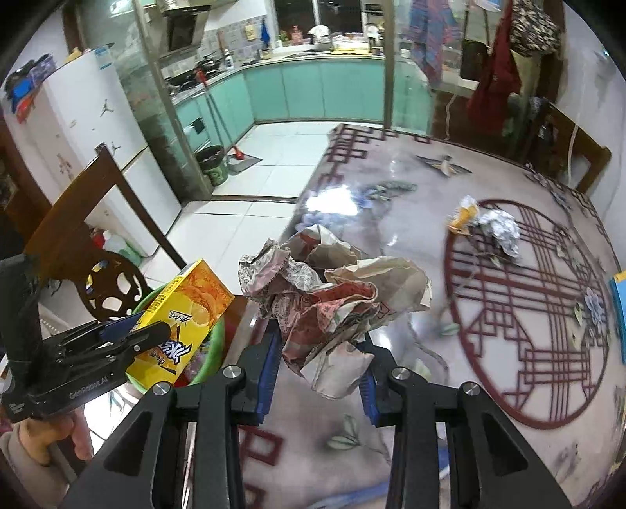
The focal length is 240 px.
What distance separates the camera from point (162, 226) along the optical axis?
1.470m

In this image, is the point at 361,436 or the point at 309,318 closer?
the point at 309,318

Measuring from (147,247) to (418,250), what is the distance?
1.656 metres

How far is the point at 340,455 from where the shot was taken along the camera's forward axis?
18.8 cm

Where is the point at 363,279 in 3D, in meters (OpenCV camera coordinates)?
(0.023, 0.007, 0.106)

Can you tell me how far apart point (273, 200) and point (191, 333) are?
145.6cm

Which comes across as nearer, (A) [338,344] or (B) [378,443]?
(A) [338,344]

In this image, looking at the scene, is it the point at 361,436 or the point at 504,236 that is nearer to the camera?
the point at 361,436

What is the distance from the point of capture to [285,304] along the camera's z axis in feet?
0.355

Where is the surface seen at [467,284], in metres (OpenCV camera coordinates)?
(0.212, 0.026, 0.281)

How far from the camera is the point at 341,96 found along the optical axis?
199.2cm

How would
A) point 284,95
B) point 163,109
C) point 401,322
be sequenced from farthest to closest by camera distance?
point 284,95 → point 163,109 → point 401,322

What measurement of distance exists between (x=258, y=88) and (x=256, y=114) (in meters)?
0.344

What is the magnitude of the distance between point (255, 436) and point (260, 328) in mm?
130

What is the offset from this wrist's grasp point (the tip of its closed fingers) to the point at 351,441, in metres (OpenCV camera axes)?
(0.039, 0.143, 0.066)

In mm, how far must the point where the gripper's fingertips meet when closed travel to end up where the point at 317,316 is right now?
39

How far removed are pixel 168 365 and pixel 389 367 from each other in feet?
0.624

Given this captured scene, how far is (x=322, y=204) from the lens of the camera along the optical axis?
39.0 centimetres

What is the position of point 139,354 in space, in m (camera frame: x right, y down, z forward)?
(-0.145, 0.075, 0.153)

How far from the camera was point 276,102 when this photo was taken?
7.179 feet

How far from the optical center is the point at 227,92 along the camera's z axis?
1789 mm

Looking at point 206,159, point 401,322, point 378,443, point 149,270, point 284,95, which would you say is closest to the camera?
point 378,443

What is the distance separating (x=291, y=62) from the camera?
1.758 meters

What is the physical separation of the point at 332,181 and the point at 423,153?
24.4 cm

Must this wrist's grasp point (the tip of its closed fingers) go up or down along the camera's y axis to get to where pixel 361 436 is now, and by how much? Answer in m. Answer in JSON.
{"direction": "down", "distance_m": 0.138}

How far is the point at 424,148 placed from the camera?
0.480 meters

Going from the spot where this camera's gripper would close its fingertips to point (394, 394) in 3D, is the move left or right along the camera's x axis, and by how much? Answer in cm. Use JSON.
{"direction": "right", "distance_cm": 2.6}
